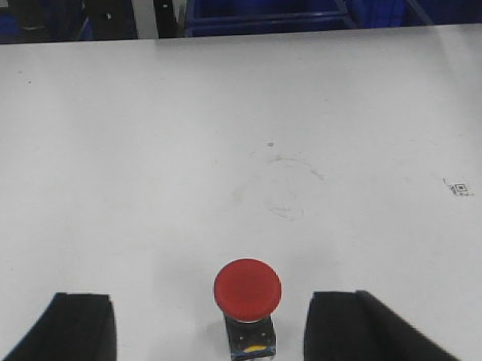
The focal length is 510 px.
Question: Ignore everything else; how wide is the red button at (247, 286)?
(a) 2.1 inches
(b) 3.1 inches
(c) 1.5 inches
Answer: c

Question: What is the distance between the camera and the red button at (247, 286)?
(a) 19.2 inches
(b) 11.3 inches
Answer: b

